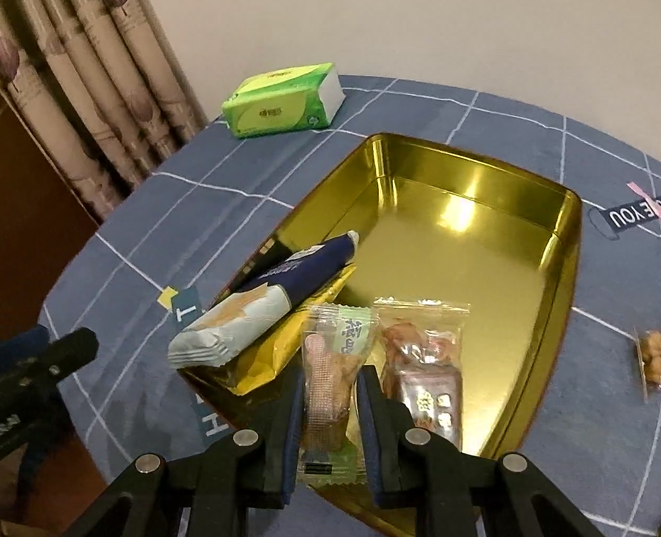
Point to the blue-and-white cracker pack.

(x=257, y=311)

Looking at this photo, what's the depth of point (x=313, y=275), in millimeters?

168 mm

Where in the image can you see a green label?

(x=332, y=381)

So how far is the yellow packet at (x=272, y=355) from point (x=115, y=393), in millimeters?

171 mm

